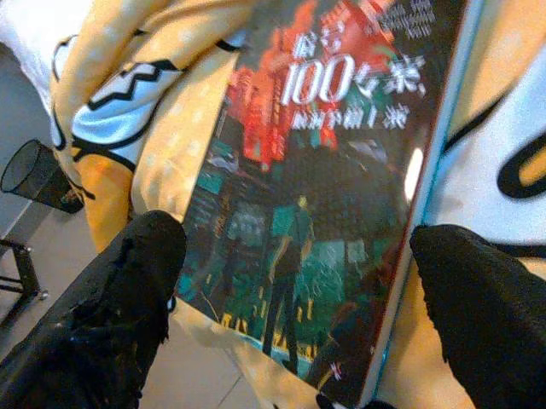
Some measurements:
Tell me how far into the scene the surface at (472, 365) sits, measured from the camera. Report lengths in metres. 0.072 metres
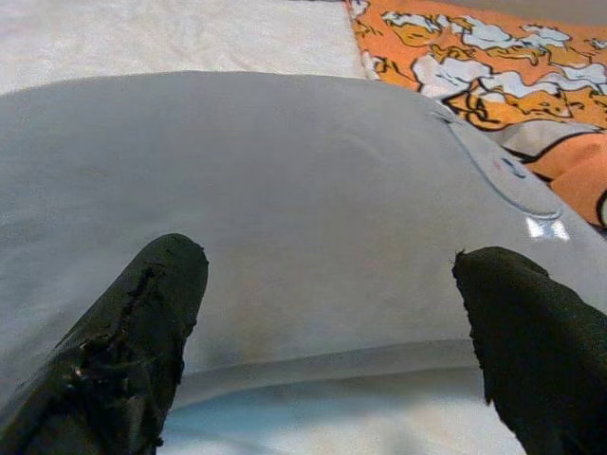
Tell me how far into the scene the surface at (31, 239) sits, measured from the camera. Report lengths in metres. 0.138 metres
